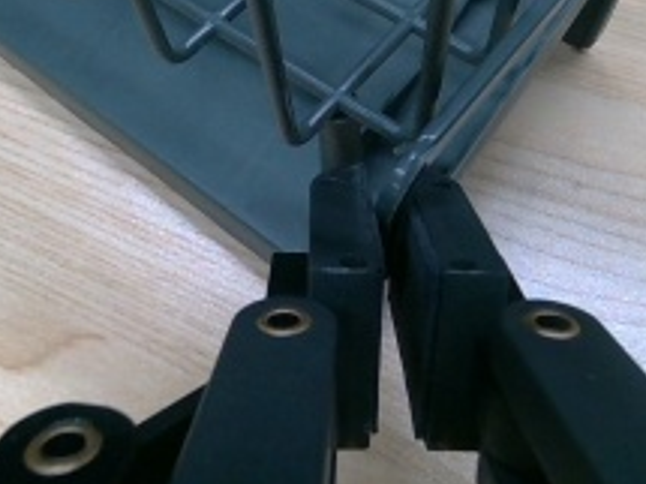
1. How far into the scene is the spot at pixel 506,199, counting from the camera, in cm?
14.6
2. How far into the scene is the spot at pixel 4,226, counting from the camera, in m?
0.150
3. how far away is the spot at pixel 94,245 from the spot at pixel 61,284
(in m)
0.011
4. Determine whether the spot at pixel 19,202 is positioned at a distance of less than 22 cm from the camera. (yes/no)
Yes
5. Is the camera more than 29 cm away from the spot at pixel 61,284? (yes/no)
No
